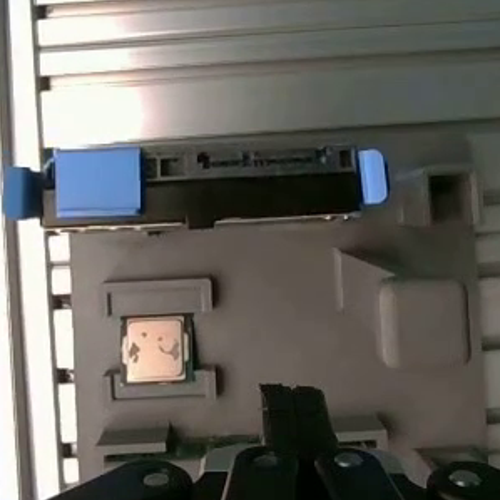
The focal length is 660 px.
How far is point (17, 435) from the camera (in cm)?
35.3
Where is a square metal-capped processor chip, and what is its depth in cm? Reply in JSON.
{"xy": [153, 338], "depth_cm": 34.3}
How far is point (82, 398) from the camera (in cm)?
34.9
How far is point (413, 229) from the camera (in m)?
0.358
